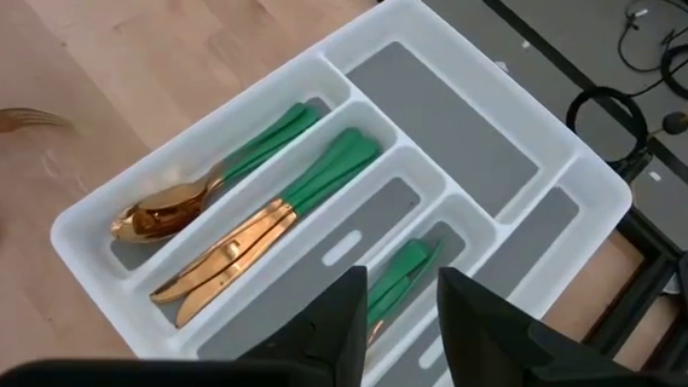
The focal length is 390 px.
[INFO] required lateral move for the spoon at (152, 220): left
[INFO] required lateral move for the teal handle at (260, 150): left
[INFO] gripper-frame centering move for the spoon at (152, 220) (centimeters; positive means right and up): [-17.7, -5.8]
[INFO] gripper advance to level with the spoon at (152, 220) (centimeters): 18.5
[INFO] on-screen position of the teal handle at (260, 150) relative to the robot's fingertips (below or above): above
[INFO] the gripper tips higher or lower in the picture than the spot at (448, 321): higher
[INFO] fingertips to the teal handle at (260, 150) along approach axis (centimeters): 25.6
